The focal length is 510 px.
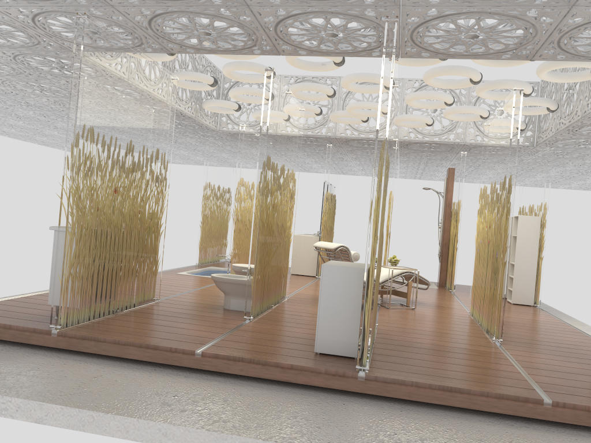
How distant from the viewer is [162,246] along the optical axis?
5880 millimetres

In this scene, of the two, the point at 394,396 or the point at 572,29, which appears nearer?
the point at 394,396

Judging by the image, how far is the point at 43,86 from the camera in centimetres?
788

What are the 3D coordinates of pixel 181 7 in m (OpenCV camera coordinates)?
(-0.97, -1.82, 4.35)

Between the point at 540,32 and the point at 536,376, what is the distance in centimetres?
280

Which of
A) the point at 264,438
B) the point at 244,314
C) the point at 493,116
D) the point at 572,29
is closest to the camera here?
the point at 264,438

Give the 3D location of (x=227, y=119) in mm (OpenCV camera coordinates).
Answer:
(-1421, -2129, 10634)

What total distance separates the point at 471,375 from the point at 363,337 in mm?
856

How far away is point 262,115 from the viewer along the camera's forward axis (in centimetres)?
524

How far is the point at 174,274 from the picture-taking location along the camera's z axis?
8645 mm

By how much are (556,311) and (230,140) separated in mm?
7541

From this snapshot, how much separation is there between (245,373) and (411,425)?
1.26 metres

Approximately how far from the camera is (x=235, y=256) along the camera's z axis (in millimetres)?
8616

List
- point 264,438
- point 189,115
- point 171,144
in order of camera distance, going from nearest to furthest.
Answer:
point 264,438, point 171,144, point 189,115

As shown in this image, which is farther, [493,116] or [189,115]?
[189,115]

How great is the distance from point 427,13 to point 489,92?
135 inches

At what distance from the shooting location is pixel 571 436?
3259mm

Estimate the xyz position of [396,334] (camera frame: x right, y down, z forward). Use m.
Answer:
(1.02, 1.15, 5.18)

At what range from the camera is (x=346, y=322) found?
408 cm

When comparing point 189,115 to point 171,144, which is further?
point 189,115

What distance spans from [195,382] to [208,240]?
284 inches

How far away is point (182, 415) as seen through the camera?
308cm

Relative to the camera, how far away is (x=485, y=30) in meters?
4.33
